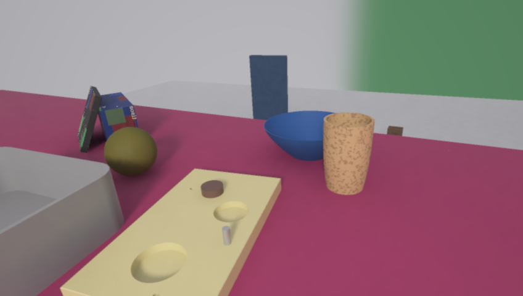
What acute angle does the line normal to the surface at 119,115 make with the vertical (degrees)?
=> about 90°
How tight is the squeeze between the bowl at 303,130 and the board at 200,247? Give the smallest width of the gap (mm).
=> about 48 mm
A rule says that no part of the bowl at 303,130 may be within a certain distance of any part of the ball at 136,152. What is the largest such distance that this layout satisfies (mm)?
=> about 129 mm
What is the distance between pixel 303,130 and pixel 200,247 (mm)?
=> about 247 mm
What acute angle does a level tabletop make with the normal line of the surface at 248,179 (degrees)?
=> about 90°
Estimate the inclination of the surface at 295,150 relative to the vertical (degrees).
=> about 40°
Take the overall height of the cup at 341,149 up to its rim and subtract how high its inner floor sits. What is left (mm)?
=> about 65 mm
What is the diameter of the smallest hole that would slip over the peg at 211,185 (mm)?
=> about 21 mm
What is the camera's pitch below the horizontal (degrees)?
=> about 23°
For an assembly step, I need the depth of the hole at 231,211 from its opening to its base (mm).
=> about 6 mm
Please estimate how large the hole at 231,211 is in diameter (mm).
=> about 30 mm
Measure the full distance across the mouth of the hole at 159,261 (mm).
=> about 37 mm
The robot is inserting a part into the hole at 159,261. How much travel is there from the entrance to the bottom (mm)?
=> about 7 mm
